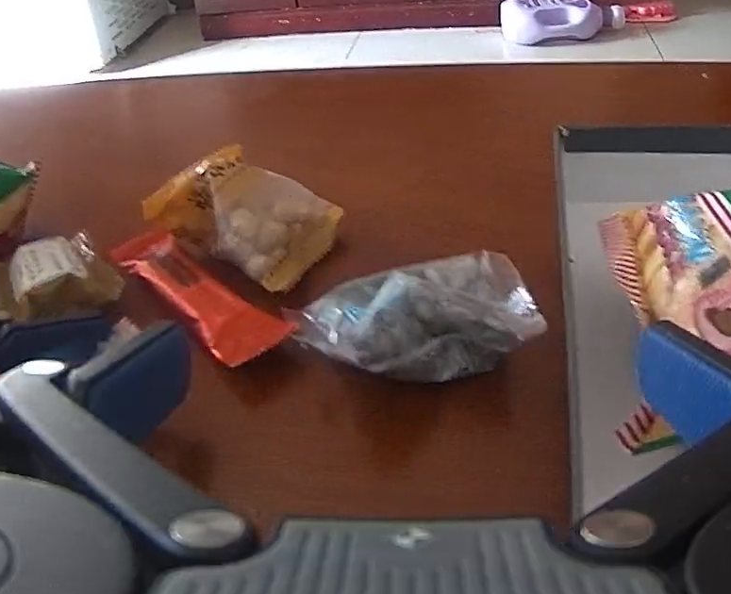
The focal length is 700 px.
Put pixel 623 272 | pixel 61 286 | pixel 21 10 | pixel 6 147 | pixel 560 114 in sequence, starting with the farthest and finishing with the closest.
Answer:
pixel 21 10 > pixel 6 147 > pixel 560 114 > pixel 61 286 > pixel 623 272

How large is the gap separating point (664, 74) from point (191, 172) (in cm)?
33.3

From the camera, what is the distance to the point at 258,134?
0.451 meters

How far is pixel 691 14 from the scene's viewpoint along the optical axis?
182.3 cm

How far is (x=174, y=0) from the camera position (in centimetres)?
234.4

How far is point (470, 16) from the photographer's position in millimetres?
1851

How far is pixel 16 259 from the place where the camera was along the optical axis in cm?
31.2

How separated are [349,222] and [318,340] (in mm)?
109

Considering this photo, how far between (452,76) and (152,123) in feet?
0.730

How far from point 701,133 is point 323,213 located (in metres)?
0.189

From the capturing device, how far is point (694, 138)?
0.309 metres

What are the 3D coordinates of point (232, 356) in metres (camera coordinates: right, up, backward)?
(-0.052, -0.025, -0.275)

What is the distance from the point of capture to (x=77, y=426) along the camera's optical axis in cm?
7.9

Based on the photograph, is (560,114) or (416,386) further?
(560,114)

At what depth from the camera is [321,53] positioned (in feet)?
6.024

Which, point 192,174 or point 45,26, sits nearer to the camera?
point 192,174

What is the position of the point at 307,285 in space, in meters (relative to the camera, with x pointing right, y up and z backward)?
(-0.026, 0.005, -0.324)

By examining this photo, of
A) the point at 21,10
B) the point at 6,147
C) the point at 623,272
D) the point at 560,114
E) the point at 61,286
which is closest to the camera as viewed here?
the point at 623,272

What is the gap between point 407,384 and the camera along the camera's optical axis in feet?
0.880

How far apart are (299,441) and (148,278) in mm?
124

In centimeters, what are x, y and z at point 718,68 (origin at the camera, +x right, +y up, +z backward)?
(25.9, 16.0, -44.8)

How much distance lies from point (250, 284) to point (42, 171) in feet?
0.749
